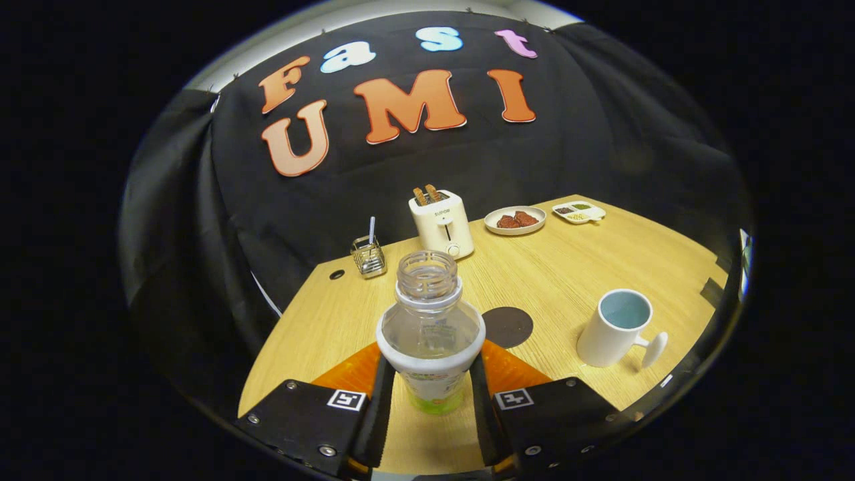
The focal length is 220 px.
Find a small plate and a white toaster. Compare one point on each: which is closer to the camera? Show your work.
Small plate: at (505, 211), depth ≈ 71.4 cm
White toaster: at (441, 219), depth ≈ 48.8 cm
Depths: 48.8 < 71.4
Closer to the camera: white toaster
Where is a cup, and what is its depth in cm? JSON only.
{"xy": [598, 343], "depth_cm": 19.5}
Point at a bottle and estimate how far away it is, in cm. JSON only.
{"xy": [431, 329], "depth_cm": 10.1}
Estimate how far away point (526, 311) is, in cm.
35.0
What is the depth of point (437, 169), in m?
0.718
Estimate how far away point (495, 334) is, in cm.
32.2
